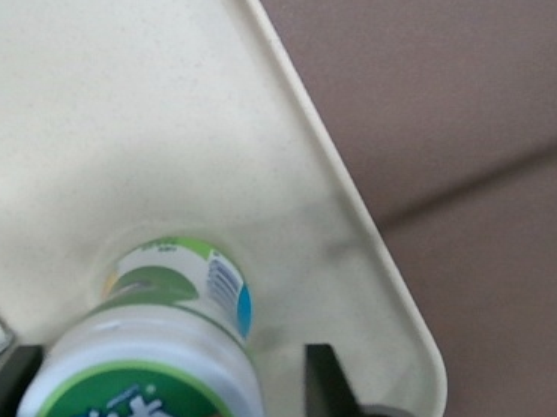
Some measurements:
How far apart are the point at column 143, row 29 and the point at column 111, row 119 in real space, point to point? Around 0.031 m, point to point.
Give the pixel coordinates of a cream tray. column 27, row 72
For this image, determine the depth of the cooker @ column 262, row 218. I can't find the cooker in this picture.
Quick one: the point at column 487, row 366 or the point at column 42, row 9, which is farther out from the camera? The point at column 487, row 366 is farther.
